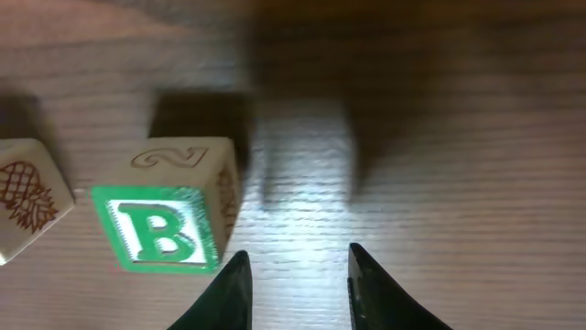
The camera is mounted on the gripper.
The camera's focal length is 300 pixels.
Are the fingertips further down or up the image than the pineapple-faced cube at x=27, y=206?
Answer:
down
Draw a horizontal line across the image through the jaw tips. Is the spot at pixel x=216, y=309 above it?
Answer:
no
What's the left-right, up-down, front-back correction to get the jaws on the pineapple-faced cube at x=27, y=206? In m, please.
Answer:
left by 0.09 / up by 0.02 / forward by 0.01
